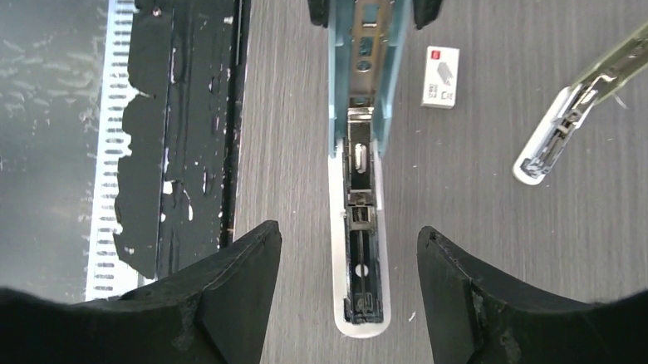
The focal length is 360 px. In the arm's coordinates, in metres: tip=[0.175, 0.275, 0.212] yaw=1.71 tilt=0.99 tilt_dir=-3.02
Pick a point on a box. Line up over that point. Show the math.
Box: pixel (441, 56)
Where the gripper would land: (346, 230)
Offset right in the image ≈ 0.091 m
Offset up in the image ≈ 0.165 m
Image right, in the arm's axes = (cos(yaw), sin(yaw)) = (cos(1.71), sin(1.71)) = (-0.139, 0.990)
Image up, in the arm's axes = (-sin(yaw), cos(yaw)) = (-0.990, -0.139)
Move = offset right × image right + offset up × image up = 0.091 × (-0.139, 0.990) + 0.165 × (-0.990, -0.139) = (-0.176, 0.067) m
Target = tip + move = (0.175, 0.275) + (-0.176, 0.067) = (-0.001, 0.342) m
Distance to move = √((-0.176)² + 0.067²) = 0.188 m
Already lined up (within 0.02 m)? 0.188 ≥ 0.02, so no
